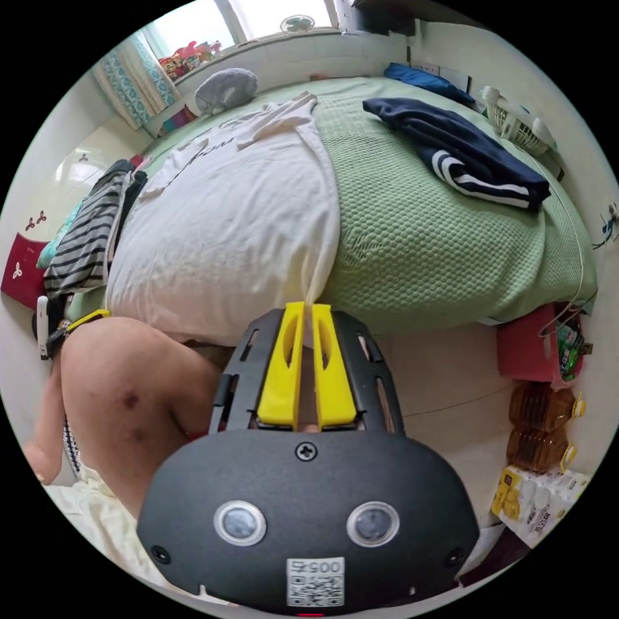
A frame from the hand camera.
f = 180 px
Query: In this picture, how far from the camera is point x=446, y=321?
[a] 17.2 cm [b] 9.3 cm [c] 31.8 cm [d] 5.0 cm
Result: [a] 17.2 cm
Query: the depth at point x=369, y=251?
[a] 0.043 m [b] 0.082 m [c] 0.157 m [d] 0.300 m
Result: [c] 0.157 m
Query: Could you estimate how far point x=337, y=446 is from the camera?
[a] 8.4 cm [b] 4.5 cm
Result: [b] 4.5 cm
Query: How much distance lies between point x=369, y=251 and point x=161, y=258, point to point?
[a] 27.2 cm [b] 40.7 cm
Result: [a] 27.2 cm
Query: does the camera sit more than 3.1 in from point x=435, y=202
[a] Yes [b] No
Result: [a] Yes
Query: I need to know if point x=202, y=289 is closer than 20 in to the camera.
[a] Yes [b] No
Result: [a] Yes
